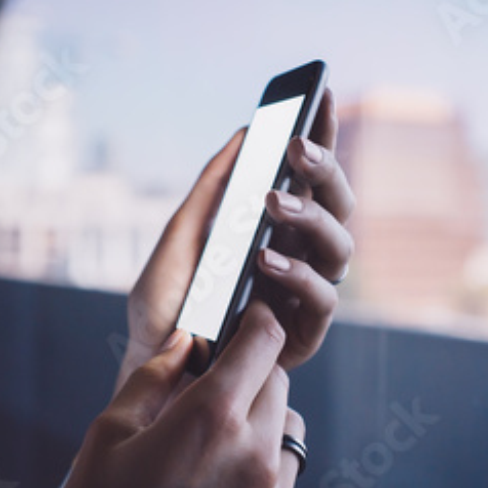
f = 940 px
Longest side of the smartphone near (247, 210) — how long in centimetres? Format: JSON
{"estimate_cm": 12.8}
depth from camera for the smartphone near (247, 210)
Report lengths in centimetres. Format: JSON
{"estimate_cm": 36.3}
